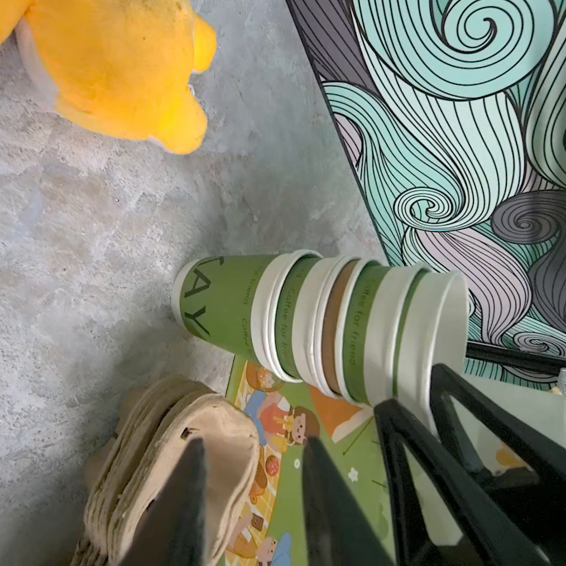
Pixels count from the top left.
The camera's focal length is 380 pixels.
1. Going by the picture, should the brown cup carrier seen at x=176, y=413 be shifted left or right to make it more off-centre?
left
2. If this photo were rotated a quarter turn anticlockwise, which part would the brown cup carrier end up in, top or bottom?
bottom
